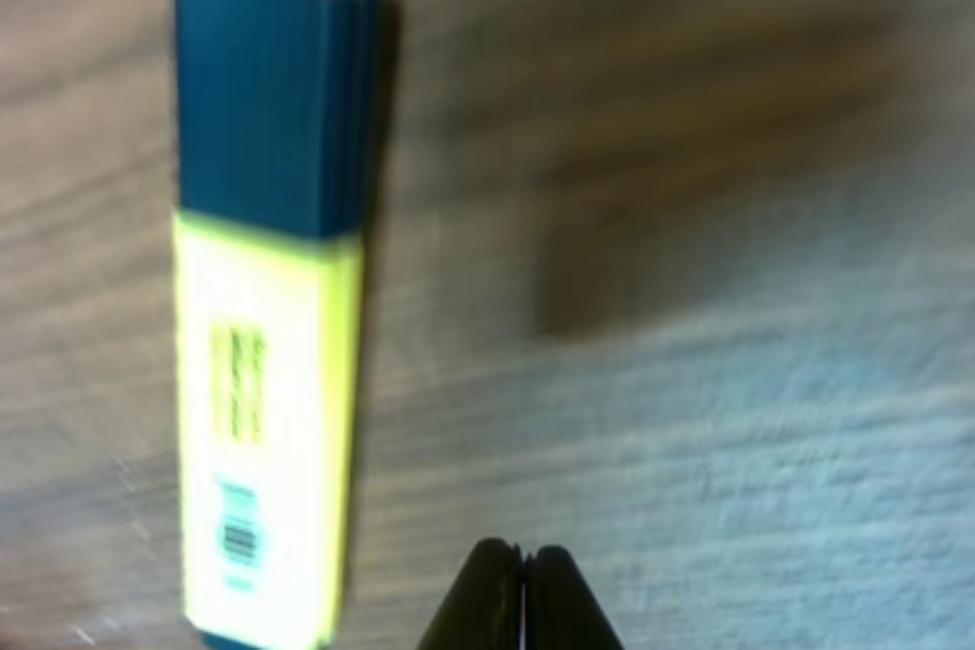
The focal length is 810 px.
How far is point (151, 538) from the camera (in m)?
0.152
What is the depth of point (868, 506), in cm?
11.8
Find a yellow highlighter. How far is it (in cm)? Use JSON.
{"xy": [273, 21], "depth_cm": 9.6}
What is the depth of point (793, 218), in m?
0.104
